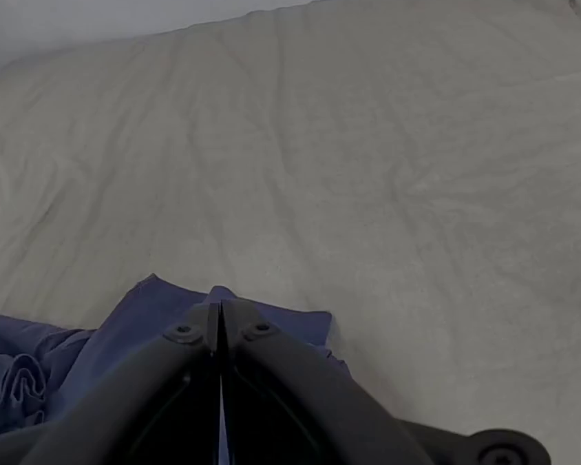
pixel (247,116) z-depth = 53 cm
viewer distance to pixel (244,127) = 51 cm
direct distance pixel (332,58)–pixel (244,127) = 25 cm
